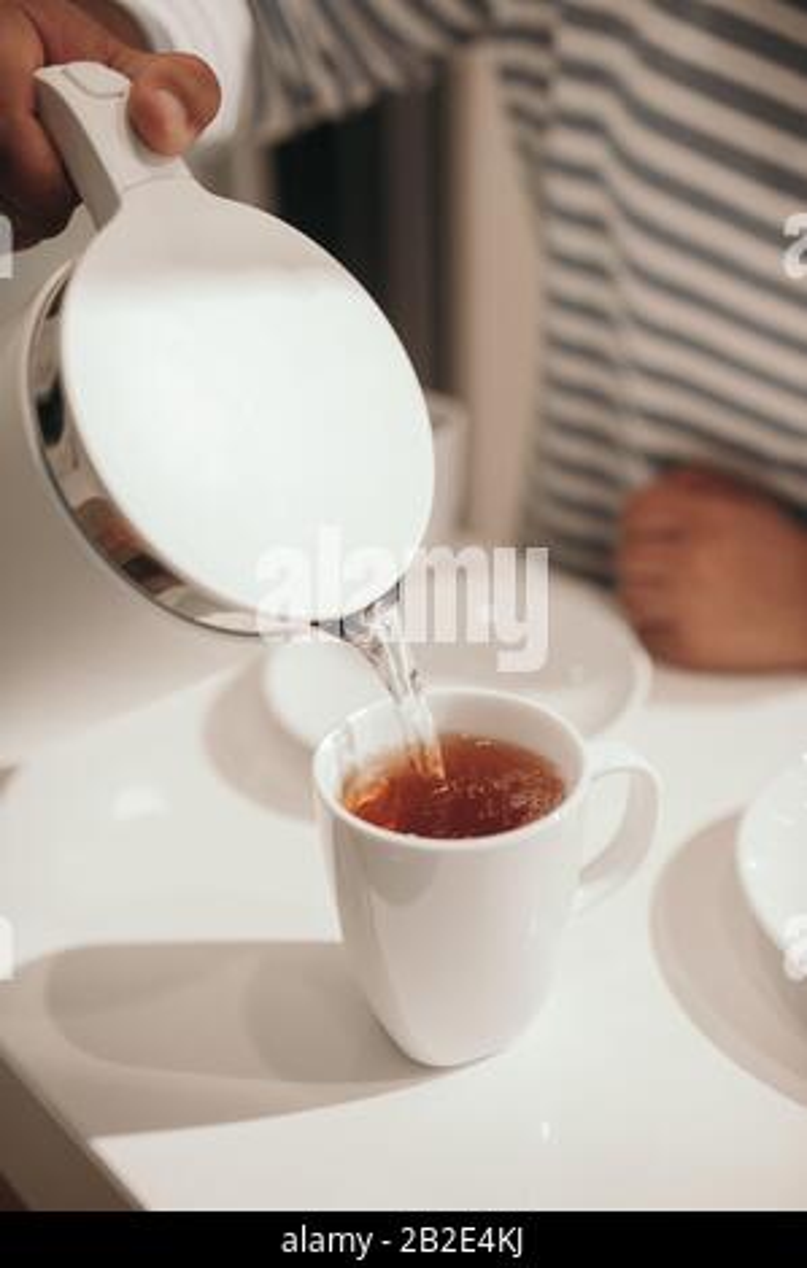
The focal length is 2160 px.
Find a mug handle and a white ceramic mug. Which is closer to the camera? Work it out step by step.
Mug handle: pixel (627, 829), depth ≈ 69.6 cm
White ceramic mug: pixel (470, 891), depth ≈ 63.0 cm
Depths: 63.0 < 69.6
Closer to the camera: white ceramic mug
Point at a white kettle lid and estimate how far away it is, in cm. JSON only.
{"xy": [246, 408], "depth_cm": 62.0}
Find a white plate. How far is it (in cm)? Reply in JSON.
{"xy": [565, 681], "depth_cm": 87.3}
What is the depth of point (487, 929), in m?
0.64
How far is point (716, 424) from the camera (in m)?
0.96
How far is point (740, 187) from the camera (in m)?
0.90
